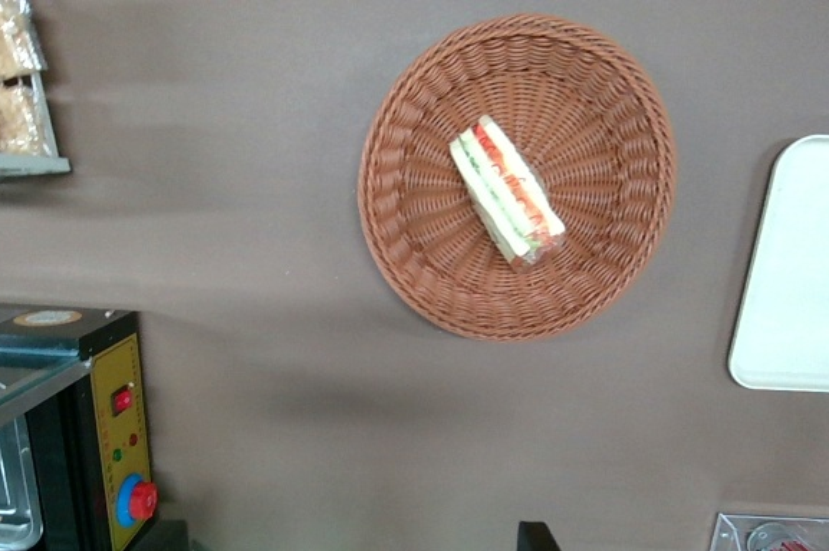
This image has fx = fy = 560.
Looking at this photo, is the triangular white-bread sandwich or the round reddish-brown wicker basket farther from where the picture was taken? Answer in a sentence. Of the two, the triangular white-bread sandwich and the round reddish-brown wicker basket, the farther is the round reddish-brown wicker basket.
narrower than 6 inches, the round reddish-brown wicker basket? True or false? false
